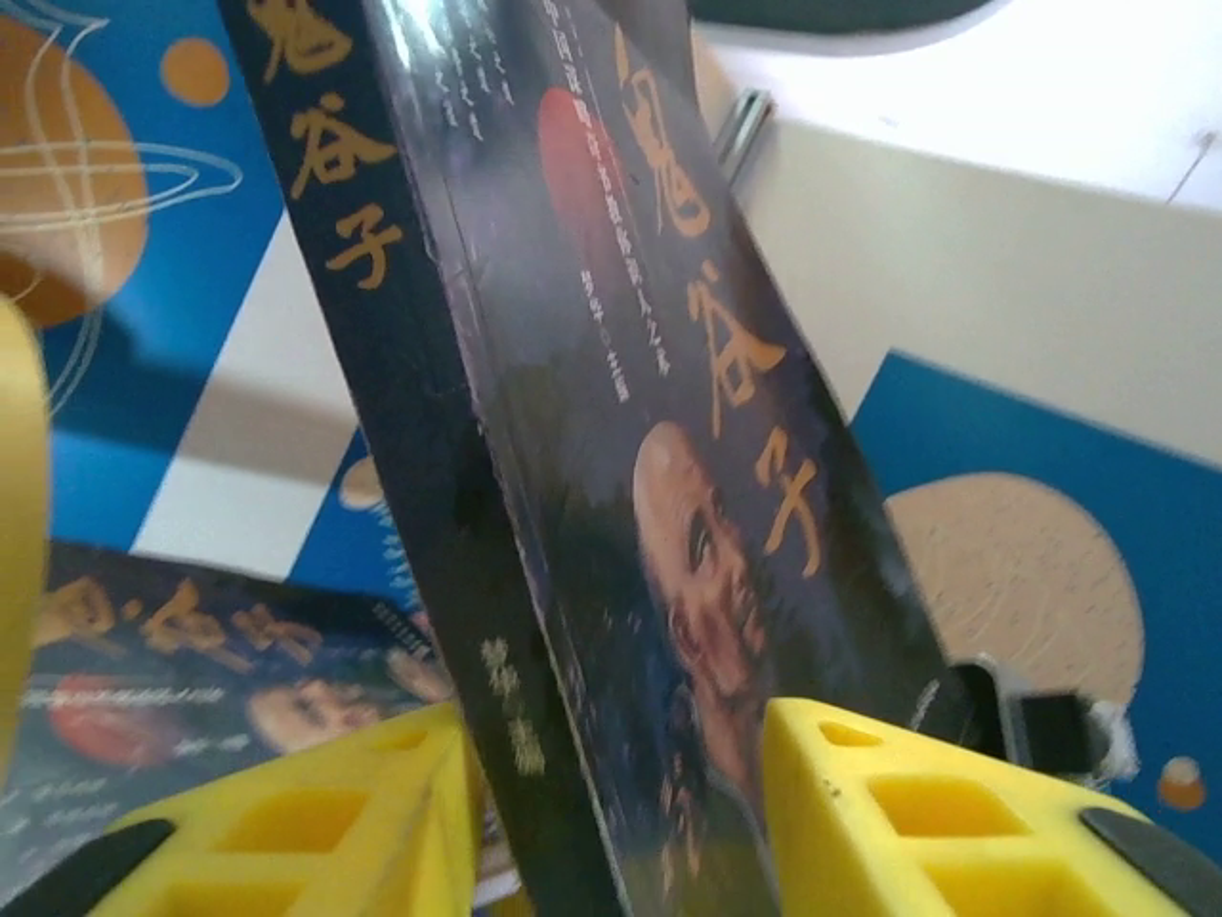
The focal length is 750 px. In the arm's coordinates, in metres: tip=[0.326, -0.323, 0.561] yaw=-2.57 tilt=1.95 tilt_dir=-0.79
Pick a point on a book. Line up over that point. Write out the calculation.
Book: pixel (548, 469)
Going straight down, the gripper lands at: (624, 737)
Offset right in the picture ≈ -0.022 m
Offset up in the picture ≈ -0.003 m
Picture right, in the arm's axes = (cos(yaw), sin(yaw)) = (cos(-2.57), sin(-2.57)) = (-0.841, -0.541)
Picture up, in the arm's axes = (-sin(yaw), cos(yaw)) = (0.541, -0.841)
Move = offset right * picture right + offset up * picture up = -0.022 * (-0.841, -0.541) + (-0.003) * (0.541, -0.841) = (0.017, 0.014) m
Goal = tip + move = (0.326, -0.323) + (0.017, 0.014) = (0.343, -0.309) m
Length of the move = sqrt(0.017^2 + 0.014^2) = 0.022 m
Lined up before the move (within 0.02 m)? 0.022 >= 0.02, so no
